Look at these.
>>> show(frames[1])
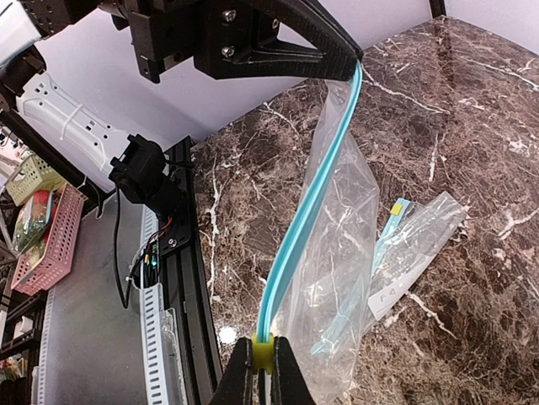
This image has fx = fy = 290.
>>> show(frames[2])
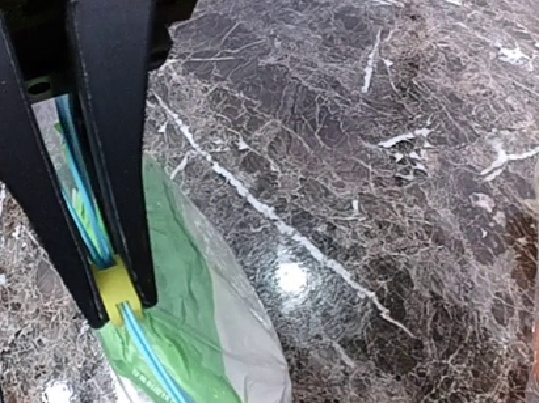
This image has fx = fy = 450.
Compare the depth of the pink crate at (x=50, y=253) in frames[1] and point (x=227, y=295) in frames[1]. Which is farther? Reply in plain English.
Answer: The pink crate at (x=50, y=253) in frames[1] is the farther one.
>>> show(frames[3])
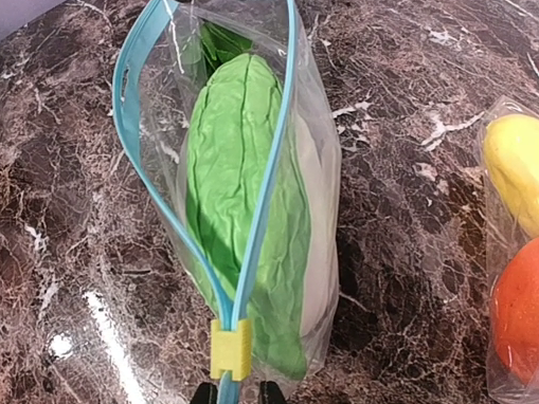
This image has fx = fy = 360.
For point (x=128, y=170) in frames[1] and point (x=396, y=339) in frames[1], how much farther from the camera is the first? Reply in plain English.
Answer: By about 6.2in.
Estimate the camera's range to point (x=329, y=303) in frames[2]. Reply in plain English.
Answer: The camera is 9.5in from point (x=329, y=303) in frames[2].
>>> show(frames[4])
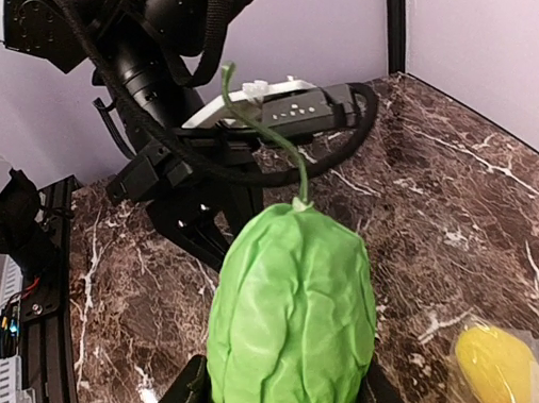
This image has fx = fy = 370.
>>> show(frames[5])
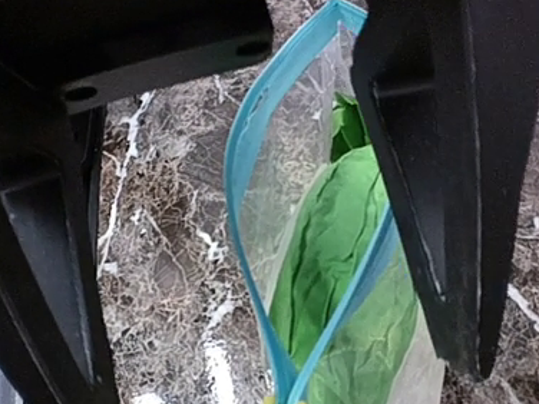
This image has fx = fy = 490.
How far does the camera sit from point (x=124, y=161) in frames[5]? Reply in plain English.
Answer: I'd estimate 14.9in.
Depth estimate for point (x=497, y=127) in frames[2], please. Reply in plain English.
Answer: 11.5in or so.
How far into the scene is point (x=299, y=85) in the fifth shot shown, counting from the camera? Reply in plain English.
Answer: About 14.2in.
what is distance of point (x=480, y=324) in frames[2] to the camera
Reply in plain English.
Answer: I'd say 8.7in.
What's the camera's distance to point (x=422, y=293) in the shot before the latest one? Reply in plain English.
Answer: Estimated at 13.8in.
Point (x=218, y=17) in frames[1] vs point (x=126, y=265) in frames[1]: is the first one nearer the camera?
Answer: yes
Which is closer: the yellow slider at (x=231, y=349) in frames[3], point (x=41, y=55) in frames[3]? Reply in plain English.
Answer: Closer: the yellow slider at (x=231, y=349) in frames[3]
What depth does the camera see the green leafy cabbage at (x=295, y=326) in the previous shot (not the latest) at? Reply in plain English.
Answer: Around 2.7in.
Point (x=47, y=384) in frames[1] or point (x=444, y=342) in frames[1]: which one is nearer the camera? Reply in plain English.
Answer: Point (x=444, y=342) in frames[1] sits closer.
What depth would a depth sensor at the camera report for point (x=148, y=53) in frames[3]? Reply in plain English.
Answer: It's roughly 5.5in from the lens.
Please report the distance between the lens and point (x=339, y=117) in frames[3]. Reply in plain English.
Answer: The depth is 9.6in.
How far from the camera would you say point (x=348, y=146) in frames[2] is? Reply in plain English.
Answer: I'd say 11.9in.
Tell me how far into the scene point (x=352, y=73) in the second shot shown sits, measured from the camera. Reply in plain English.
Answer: That's 13.6in.
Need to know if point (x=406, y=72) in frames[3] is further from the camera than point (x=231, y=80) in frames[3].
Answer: yes
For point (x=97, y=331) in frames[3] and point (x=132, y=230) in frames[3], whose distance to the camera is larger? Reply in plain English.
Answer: Point (x=132, y=230) in frames[3] is deeper.
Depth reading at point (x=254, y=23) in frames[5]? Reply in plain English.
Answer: Looks like 3.9in.
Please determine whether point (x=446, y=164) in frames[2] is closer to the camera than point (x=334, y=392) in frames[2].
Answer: no
